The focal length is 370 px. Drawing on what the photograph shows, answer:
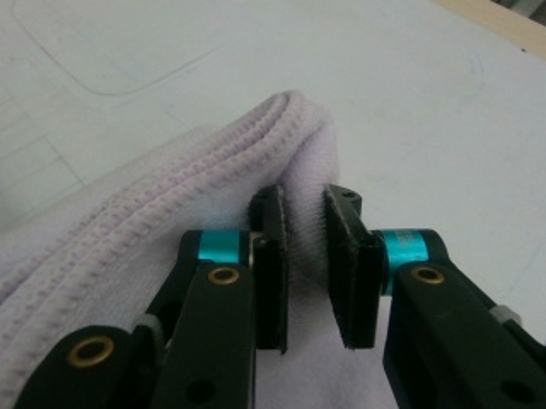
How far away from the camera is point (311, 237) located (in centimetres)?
9.7

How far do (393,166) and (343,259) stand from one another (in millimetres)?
120

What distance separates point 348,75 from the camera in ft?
0.73

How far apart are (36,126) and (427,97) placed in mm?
219

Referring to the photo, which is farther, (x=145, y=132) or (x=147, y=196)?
(x=145, y=132)

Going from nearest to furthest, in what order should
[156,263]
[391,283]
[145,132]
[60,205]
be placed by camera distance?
[391,283] → [156,263] → [60,205] → [145,132]

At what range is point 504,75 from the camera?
0.23 metres

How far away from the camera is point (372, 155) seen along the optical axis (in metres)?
0.19

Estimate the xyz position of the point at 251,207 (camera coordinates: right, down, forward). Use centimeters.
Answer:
(-0.6, 0.1, 9.8)

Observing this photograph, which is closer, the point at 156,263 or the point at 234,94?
the point at 156,263

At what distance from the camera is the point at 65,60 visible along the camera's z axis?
22.4cm

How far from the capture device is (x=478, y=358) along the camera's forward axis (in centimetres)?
5.0

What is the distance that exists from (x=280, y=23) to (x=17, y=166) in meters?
0.18

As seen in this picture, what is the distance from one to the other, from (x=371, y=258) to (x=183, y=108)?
0.529 feet

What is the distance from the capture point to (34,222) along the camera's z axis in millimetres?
161

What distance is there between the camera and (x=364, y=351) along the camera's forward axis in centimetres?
13.1

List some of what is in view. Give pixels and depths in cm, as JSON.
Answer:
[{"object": "cloth", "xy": [115, 230], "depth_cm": 9.2}]

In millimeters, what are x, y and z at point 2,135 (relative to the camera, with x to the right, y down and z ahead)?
(-144, -37, 192)
